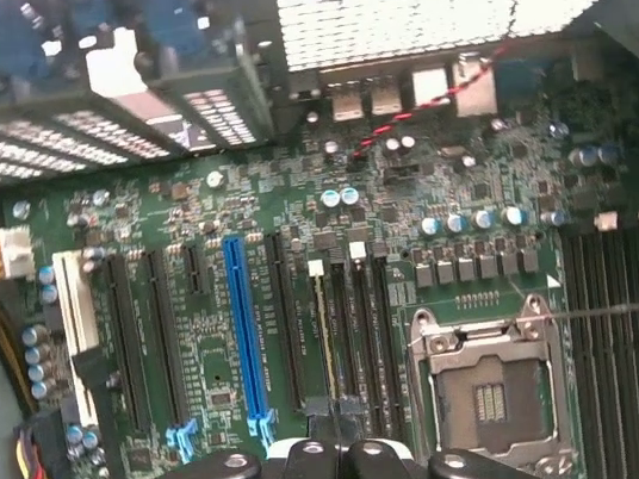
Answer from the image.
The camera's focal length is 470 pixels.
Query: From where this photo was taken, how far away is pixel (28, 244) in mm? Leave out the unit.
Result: 230
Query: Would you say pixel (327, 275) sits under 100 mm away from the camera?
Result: no
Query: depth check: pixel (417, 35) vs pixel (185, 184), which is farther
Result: pixel (185, 184)
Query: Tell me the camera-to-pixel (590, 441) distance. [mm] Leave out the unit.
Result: 235
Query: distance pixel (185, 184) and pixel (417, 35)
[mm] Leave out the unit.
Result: 128
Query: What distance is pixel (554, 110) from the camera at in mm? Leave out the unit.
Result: 235
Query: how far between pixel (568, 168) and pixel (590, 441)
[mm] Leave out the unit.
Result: 138
